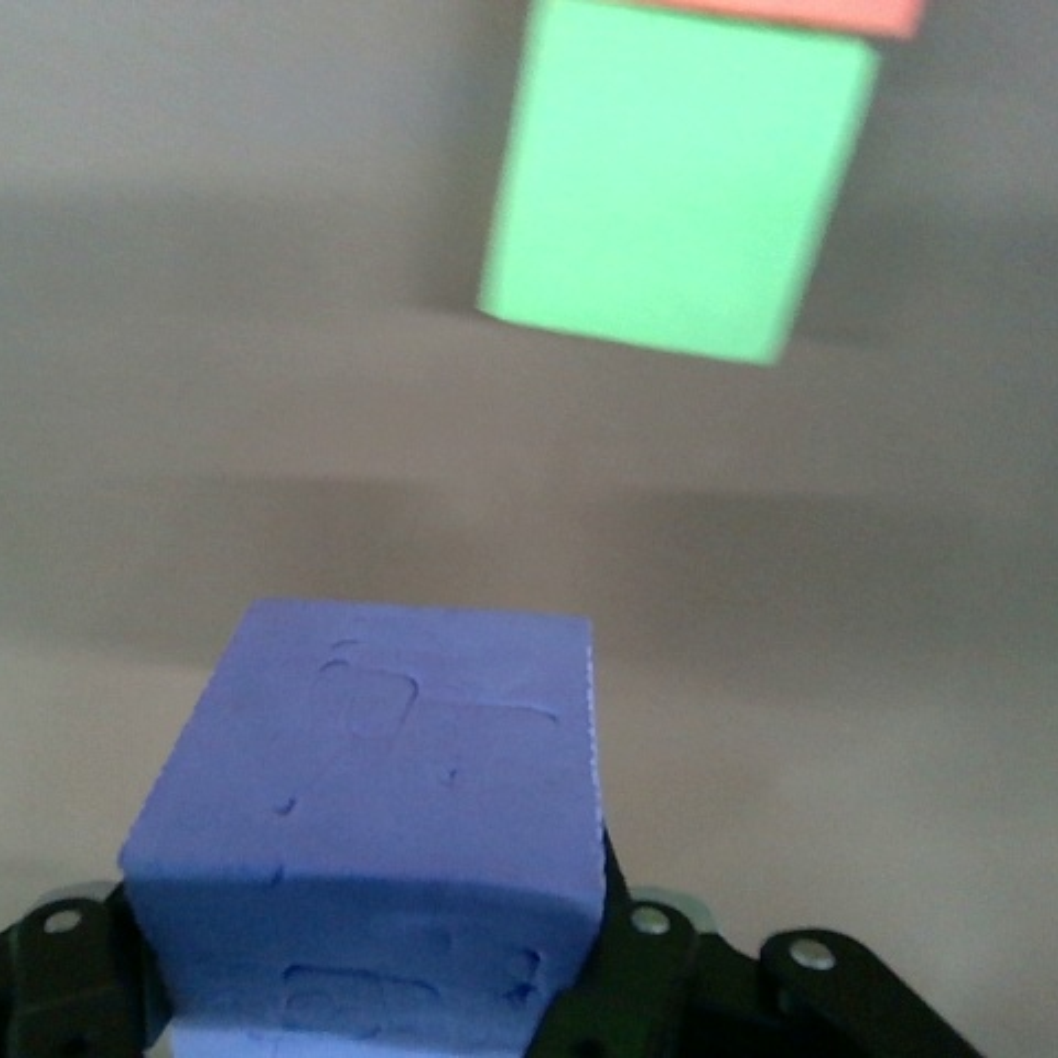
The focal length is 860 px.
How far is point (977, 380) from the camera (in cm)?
23.1
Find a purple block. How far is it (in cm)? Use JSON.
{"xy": [364, 847], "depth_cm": 10.3}
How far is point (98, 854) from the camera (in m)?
0.363
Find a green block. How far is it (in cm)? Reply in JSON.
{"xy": [684, 142], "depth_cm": 15.5}
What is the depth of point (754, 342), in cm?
17.1
